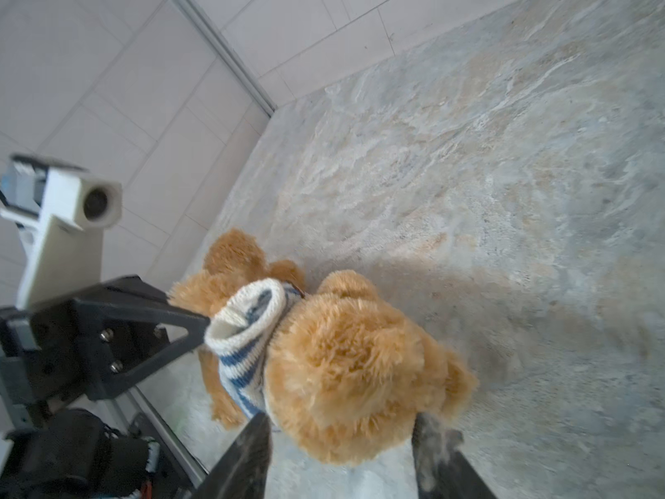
### As seen in the photo, which lies farther from the camera: the surface at <321, 148> or the surface at <273, 300>? Reply in plain English.
The surface at <321, 148> is further away.

### Distance of the surface at <661, 393> from the lens? Reply in plain English.
Maybe 16.3 cm.

### What's the depth to the surface at <13, 215>? Reply in plain English.
That's 18.3 cm.

